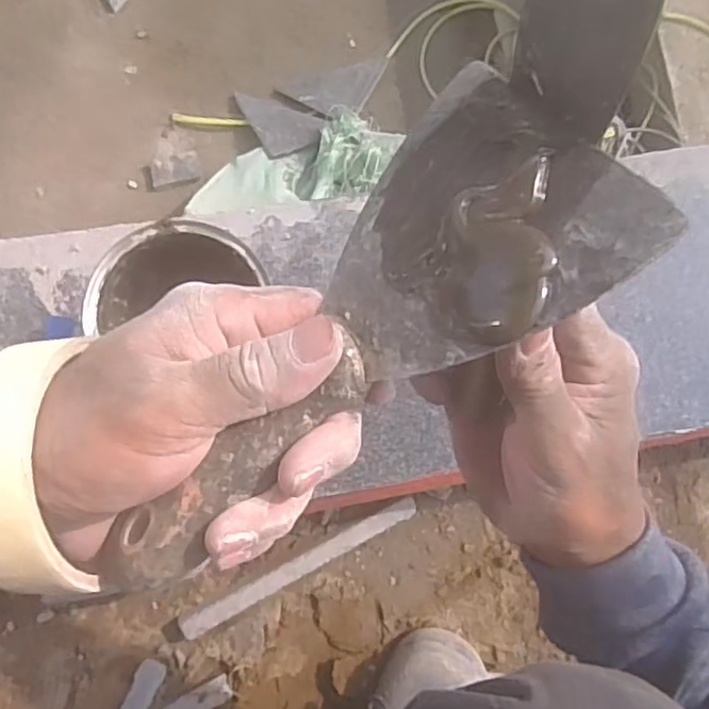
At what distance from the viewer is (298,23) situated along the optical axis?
5.836 feet

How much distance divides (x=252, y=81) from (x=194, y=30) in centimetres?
23.1

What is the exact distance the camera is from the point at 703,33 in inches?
72.30

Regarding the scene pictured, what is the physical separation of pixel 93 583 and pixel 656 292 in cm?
44.5

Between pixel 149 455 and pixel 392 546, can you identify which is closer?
pixel 149 455

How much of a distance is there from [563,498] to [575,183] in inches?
4.76

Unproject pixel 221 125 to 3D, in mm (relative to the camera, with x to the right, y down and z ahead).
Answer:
(-308, -533, 1579)

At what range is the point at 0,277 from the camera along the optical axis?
1.571 ft

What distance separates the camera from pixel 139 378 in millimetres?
194

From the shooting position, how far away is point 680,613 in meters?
0.286

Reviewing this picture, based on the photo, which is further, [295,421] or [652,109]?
[652,109]

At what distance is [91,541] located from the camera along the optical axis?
0.226 metres

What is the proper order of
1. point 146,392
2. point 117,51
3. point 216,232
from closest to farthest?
point 146,392 < point 216,232 < point 117,51

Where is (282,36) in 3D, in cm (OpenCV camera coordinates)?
(-18.7, -82.7, 176.8)

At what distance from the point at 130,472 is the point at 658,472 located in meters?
0.584

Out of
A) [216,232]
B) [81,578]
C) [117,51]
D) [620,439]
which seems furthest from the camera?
[117,51]

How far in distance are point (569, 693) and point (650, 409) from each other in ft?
1.058

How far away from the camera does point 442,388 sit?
11.30 inches

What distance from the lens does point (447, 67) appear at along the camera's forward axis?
70.22 inches

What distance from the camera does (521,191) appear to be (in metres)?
0.197

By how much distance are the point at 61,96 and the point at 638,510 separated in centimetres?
171.0

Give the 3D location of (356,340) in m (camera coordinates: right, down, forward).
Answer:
(0.001, -0.005, 0.213)

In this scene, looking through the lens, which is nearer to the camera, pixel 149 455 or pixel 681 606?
pixel 149 455
